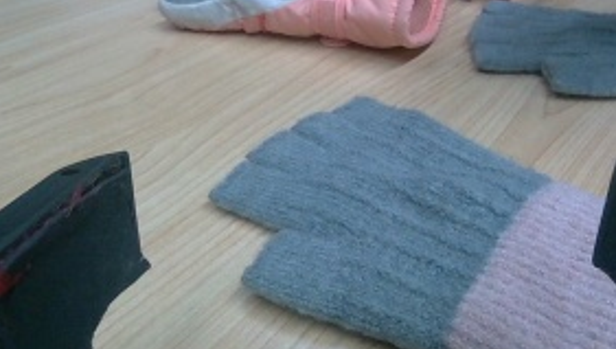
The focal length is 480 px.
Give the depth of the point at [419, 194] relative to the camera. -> The camera is 17.4 cm from the point at [419, 194].
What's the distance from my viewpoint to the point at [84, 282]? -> 7.7 cm from the camera.
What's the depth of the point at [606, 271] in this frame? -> It's about 9.0 cm away.
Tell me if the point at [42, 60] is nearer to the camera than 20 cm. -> No.
